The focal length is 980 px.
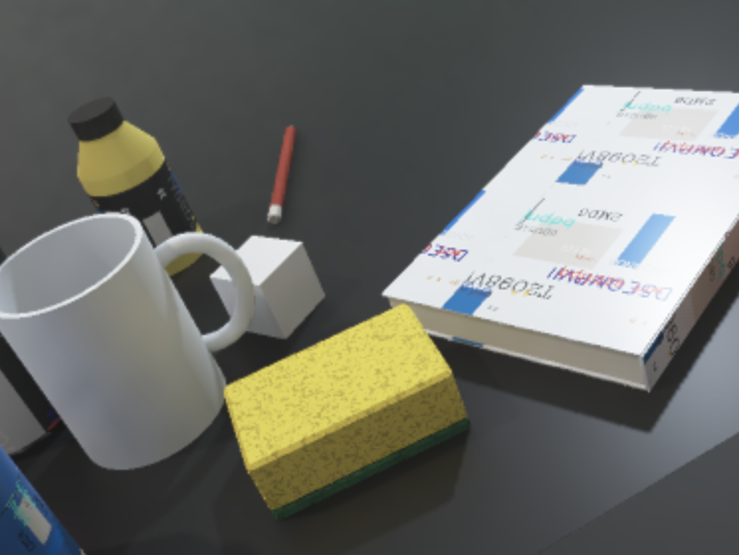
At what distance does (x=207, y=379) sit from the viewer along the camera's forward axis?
1.655 feet

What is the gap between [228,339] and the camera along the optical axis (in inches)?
20.37

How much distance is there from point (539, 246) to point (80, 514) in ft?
0.865

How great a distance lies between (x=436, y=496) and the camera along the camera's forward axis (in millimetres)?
416

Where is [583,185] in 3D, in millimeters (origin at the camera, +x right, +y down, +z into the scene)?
(117, -51, 533)

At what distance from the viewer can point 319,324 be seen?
546mm

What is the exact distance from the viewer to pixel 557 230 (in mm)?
506

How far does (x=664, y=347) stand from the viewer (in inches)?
16.88

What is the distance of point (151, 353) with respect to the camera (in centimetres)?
47.1

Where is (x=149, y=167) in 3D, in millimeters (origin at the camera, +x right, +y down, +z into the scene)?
(-135, -67, 610)

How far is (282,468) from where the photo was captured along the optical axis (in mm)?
420

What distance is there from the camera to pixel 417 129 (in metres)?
0.698

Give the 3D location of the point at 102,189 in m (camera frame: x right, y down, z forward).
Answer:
(-0.162, -0.053, 0.606)
